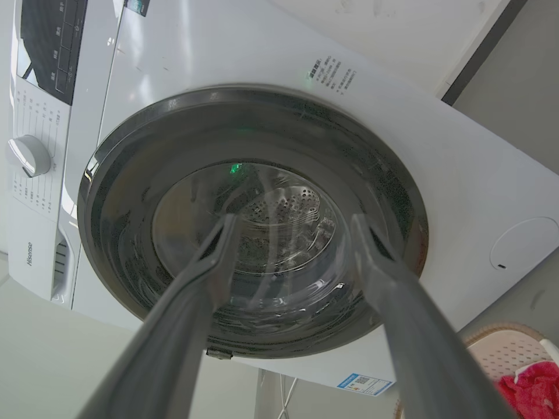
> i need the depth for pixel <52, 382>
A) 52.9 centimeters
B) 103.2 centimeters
B
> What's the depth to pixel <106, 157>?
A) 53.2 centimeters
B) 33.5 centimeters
B
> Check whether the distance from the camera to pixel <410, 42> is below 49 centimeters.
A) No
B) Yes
A
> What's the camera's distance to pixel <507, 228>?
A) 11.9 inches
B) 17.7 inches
B
